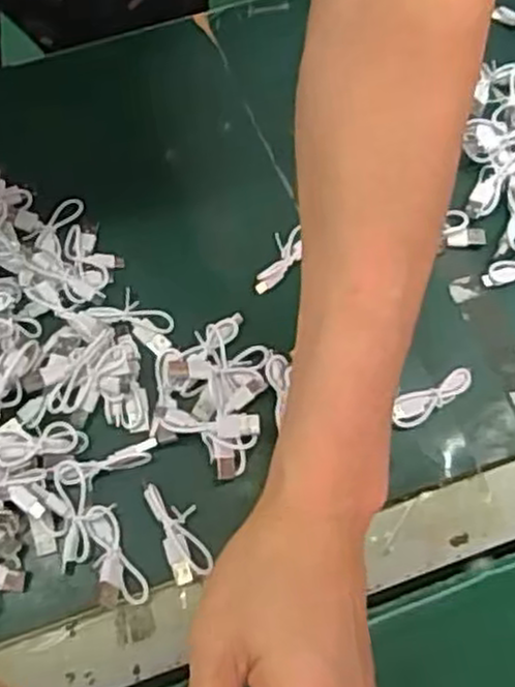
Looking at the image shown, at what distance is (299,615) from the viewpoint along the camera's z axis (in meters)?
0.335

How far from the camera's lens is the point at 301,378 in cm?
36.1

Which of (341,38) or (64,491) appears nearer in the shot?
(341,38)

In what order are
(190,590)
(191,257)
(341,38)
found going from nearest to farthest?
(341,38), (190,590), (191,257)

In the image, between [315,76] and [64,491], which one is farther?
[64,491]

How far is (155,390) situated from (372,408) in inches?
6.84

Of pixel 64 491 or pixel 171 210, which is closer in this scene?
pixel 64 491

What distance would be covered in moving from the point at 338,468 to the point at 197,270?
0.214 metres

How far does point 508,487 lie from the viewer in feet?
1.595

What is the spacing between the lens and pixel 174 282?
1.696ft

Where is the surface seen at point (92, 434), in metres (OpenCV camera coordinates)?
(-0.102, 0.055, 0.478)

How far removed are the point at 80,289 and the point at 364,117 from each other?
9.80 inches

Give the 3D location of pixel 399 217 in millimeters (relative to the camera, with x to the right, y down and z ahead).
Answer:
(60, -54, 330)

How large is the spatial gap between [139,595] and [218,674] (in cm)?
11.8

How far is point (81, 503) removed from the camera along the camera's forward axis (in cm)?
45.3

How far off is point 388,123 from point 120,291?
24.9 cm

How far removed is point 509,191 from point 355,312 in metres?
0.262

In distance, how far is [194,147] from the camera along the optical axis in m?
0.557

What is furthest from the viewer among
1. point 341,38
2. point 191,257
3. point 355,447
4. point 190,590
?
point 191,257

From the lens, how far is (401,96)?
315 mm

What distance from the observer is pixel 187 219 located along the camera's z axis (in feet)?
1.764

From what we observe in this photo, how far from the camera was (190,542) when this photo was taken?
456 mm

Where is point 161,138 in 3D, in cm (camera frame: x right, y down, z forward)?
(-7.1, -15.3, 55.8)
